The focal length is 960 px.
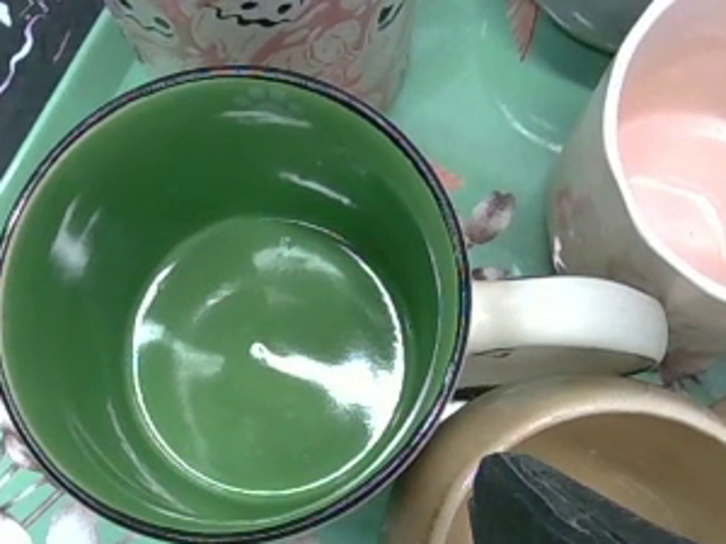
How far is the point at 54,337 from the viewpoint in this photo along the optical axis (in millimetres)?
217

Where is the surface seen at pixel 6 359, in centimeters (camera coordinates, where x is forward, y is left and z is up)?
(19.5, 7.6, -1.8)

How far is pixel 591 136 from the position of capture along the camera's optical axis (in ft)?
0.780

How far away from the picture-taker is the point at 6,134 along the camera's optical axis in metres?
0.324

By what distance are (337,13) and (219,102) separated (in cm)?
3.6

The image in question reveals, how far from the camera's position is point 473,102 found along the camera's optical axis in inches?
12.63

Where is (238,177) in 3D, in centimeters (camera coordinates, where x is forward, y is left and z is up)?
(26.0, 3.4, 2.5)

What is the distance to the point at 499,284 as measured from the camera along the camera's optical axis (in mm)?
213

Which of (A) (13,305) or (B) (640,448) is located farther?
(B) (640,448)

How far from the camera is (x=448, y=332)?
0.651 ft

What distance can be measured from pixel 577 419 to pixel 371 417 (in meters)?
0.083

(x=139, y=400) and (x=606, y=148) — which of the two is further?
(x=139, y=400)

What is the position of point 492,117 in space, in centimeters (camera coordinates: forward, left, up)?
(32.0, -4.1, 4.9)

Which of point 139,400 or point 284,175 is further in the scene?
point 139,400

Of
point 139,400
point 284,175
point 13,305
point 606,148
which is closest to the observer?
point 13,305

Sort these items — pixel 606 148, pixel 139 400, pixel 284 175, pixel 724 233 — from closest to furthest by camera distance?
pixel 606 148
pixel 284 175
pixel 139 400
pixel 724 233

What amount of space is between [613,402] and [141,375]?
143 mm

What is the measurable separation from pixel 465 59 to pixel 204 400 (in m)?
0.140

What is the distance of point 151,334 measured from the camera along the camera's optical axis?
0.290 meters

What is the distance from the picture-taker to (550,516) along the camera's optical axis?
116 mm

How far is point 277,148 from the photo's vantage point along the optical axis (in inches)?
9.24

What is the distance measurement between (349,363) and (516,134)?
9.3 centimetres

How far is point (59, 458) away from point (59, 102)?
15.2 centimetres
